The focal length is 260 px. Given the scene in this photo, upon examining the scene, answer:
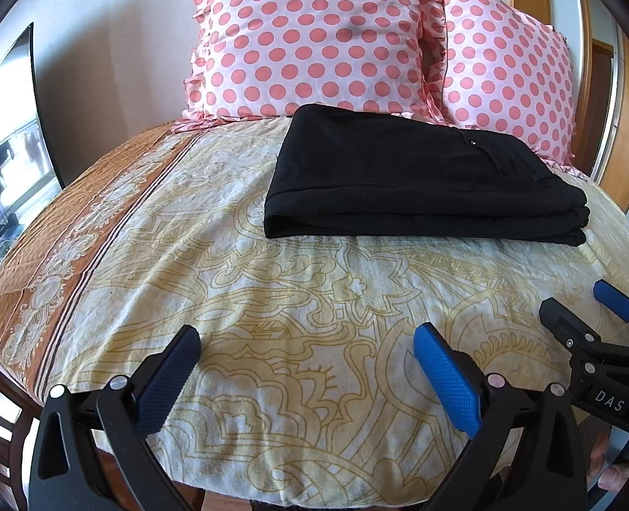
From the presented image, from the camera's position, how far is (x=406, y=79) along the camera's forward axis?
13.96 inches

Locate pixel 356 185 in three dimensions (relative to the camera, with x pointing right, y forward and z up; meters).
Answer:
(0.030, 0.181, 0.051)

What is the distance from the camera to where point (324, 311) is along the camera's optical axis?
13.1 cm

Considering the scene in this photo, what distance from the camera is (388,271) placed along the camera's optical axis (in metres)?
0.151

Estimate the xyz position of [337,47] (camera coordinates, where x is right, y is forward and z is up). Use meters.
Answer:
(0.041, 0.323, 0.342)

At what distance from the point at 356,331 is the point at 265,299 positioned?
0.167 feet

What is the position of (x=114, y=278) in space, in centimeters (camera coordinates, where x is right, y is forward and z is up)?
(-13.6, 13.7, -1.6)

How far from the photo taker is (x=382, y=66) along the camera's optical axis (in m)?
0.339

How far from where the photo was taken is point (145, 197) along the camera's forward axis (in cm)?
21.5

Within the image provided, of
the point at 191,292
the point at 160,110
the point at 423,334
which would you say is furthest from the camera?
the point at 160,110

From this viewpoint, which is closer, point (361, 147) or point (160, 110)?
point (361, 147)

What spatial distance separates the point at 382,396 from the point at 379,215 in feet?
0.382

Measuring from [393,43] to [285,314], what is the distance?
18.30 inches

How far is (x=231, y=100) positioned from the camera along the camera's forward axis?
0.376 meters

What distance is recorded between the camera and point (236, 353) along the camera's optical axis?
111 mm

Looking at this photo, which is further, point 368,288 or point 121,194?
point 121,194

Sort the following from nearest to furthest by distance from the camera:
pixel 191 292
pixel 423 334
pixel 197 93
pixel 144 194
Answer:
pixel 423 334 → pixel 191 292 → pixel 144 194 → pixel 197 93

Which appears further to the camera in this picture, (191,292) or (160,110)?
(160,110)

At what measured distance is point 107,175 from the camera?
0.906 ft

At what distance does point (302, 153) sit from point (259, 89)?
252mm

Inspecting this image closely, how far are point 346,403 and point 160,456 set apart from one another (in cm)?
8.5

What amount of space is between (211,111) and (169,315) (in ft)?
1.390

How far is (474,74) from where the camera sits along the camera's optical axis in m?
0.323
